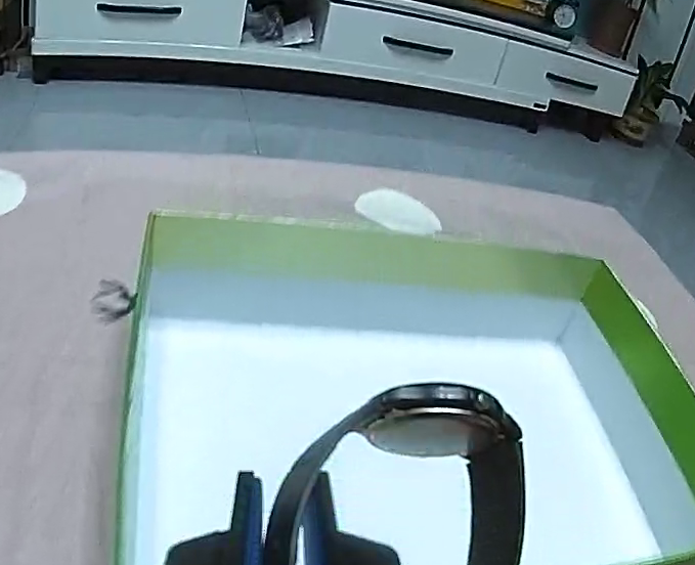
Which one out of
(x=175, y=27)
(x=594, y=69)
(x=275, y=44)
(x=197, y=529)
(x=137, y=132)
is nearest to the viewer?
(x=197, y=529)

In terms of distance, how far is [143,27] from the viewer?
5.286 feet

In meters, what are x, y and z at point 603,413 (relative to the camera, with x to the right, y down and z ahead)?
(0.161, 0.078, 0.364)

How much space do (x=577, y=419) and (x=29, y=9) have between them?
183.4 cm

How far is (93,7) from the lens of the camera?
153.0cm

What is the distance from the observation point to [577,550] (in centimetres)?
28.6

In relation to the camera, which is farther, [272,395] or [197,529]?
[272,395]

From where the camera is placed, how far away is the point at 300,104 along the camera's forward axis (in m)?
1.852

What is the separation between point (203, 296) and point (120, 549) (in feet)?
0.628

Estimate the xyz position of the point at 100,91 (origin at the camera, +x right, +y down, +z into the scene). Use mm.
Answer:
(-699, -566, 1667)

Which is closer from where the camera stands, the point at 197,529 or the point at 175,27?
the point at 197,529

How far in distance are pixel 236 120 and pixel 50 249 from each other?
1.371m

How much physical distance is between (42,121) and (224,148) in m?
0.489

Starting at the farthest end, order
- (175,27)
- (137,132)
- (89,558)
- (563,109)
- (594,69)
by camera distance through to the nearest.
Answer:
1. (563,109)
2. (594,69)
3. (175,27)
4. (137,132)
5. (89,558)

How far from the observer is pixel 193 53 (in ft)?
5.585

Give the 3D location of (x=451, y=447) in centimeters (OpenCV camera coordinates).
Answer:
(2.4, 3.6, 13.5)

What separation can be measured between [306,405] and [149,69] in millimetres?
1680

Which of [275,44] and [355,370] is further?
[275,44]

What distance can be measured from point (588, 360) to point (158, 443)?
26.8 centimetres

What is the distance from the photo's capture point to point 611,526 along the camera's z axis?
30.2 cm

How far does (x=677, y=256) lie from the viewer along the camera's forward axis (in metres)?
1.695

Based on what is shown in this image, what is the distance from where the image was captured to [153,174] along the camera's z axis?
465 mm

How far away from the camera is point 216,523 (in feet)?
0.833
